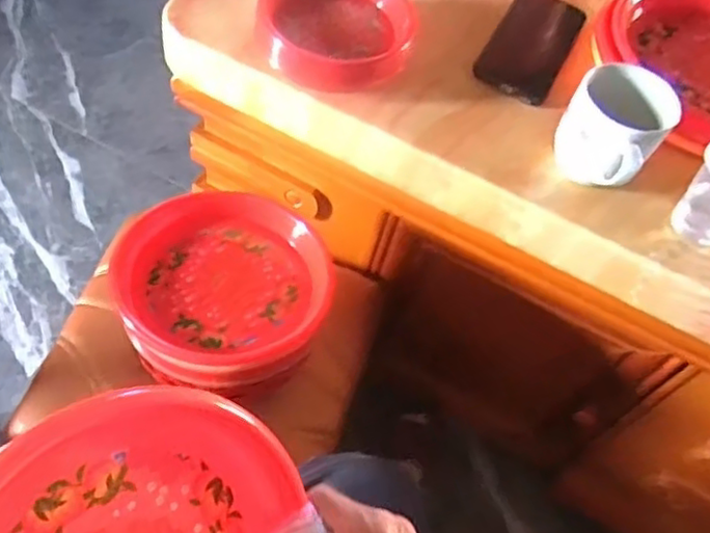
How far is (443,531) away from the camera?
107.6 cm

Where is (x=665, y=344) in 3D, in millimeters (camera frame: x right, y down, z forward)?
(284, 74, 696)

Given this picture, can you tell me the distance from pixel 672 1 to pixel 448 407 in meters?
0.588

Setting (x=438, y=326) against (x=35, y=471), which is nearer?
(x=35, y=471)

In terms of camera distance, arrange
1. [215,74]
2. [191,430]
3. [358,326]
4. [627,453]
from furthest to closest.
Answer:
[627,453] > [358,326] > [215,74] > [191,430]

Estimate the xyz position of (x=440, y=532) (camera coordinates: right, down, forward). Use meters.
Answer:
(0.127, 0.405, 1.079)

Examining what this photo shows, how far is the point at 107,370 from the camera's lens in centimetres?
71.3

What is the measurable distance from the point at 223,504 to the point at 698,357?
0.494m

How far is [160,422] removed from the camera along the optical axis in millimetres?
339

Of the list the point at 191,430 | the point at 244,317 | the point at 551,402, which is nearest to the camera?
the point at 191,430

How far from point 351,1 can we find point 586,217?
0.962ft

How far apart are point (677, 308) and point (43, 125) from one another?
1187mm

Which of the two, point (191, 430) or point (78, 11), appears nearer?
point (191, 430)

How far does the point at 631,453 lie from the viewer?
0.886m

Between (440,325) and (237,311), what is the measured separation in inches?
18.93

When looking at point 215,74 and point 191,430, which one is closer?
point 191,430

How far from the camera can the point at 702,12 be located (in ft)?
2.636

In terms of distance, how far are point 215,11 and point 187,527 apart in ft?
1.733

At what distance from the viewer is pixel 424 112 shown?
2.183ft

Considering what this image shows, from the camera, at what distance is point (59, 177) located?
50.59 inches

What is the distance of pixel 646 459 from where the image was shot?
0.883 metres

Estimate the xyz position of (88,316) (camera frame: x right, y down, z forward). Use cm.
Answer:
(-29.0, 5.4, 74.0)

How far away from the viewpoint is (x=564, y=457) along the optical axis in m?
1.000
